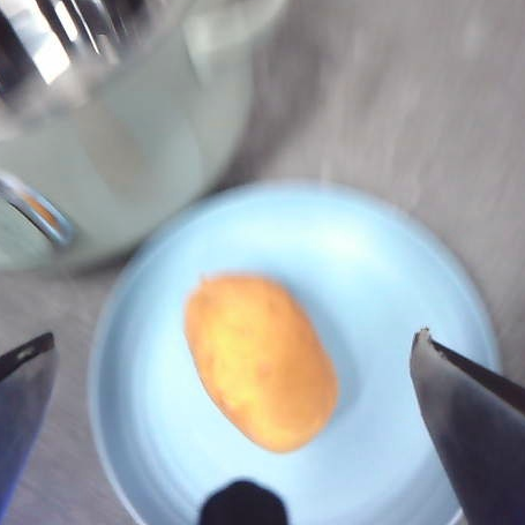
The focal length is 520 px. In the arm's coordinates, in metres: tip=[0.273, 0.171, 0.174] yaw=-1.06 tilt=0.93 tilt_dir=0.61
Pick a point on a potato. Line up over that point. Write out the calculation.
Potato: pixel (265, 368)
Going straight down, the gripper lands at: (263, 437)
Error right in the picture ~ 0.002 m
Error up in the picture ~ 0.026 m
Picture right, in the arm's axes = (cos(yaw), sin(yaw)) = (cos(-1.06), sin(-1.06)) = (0.489, -0.872)
Picture up, in the arm's axes = (-sin(yaw), cos(yaw)) = (0.872, 0.489)
Move = error right * picture right + error up * picture up = 0.002 * (0.489, -0.872) + 0.026 * (0.872, 0.489) = (0.024, 0.011) m
Goal = tip + move = (0.273, 0.171) + (0.024, 0.011) = (0.297, 0.182) m
Distance to move = sqrt(0.024**2 + 0.011**2) = 0.026 m
Lined up before moving (within 0.02 m)? 0.026 >= 0.02, so no
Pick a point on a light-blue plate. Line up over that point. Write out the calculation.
Light-blue plate: pixel (370, 276)
Going straight down, the gripper lands at: (263, 437)
Error right in the picture ~ 0.060 m
Error up in the picture ~ 0.093 m
Picture right, in the arm's axes = (cos(yaw), sin(yaw)) = (cos(-1.06), sin(-1.06)) = (0.489, -0.872)
Picture up, in the arm's axes = (-sin(yaw), cos(yaw)) = (0.872, 0.489)
Move = error right * picture right + error up * picture up = 0.060 * (0.489, -0.872) + 0.093 * (0.872, 0.489) = (0.110, -0.007) m
Goal = tip + move = (0.273, 0.171) + (0.110, -0.007) = (0.383, 0.164) m
Distance to move = sqrt(0.110**2 + (-0.007)**2) = 0.110 m
Lined up before moving (within 0.02 m)? 0.110 >= 0.02, so no
